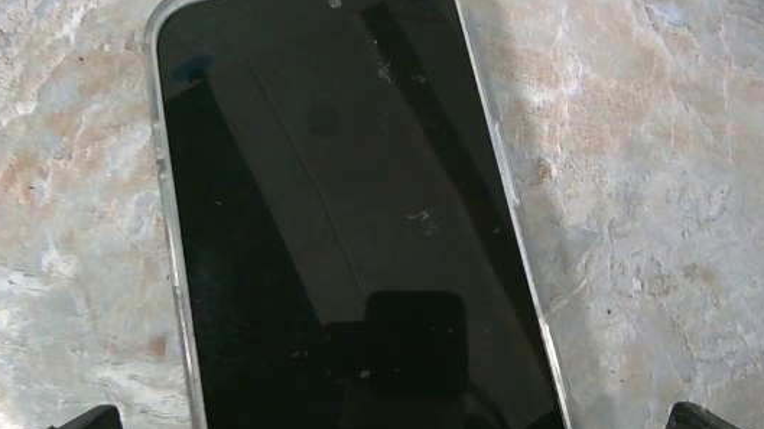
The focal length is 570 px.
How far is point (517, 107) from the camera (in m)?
0.139
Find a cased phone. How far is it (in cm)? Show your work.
Position in the image: (348, 286)
Edges: (177, 310), (524, 256)
Size in the image = sqrt((524 - 177)^2 + (310 - 256)^2) = 351 px
Actual size: about 7.2 cm
Depth = focal length * actual size / size in the image = 570 * 7.2 / 351 = 11.7 cm
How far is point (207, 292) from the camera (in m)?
0.117
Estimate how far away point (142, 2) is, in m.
0.145
